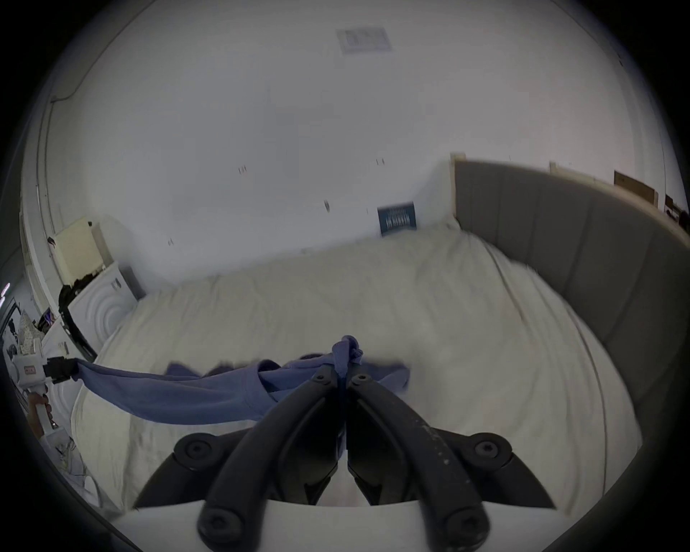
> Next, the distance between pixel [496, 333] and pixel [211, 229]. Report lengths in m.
Just about 1.223 m.
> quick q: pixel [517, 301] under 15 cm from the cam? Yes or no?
no
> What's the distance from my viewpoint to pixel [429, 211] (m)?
The depth is 0.910 m.
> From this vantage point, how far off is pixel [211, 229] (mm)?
Maybe 917 mm.
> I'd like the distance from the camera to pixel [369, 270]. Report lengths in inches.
Its depth is about 25.6 in.
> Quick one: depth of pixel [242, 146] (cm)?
The camera is 72.5 cm from pixel [242, 146].
